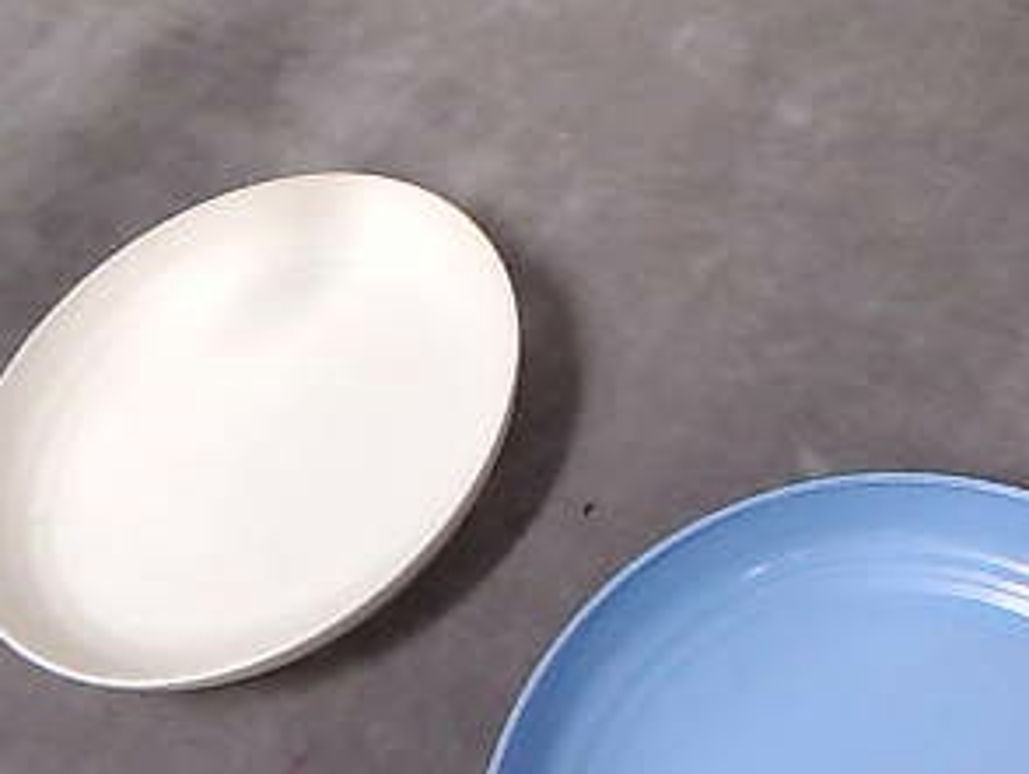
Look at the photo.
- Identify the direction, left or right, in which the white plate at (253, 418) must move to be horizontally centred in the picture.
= right
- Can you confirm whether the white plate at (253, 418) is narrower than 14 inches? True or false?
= True
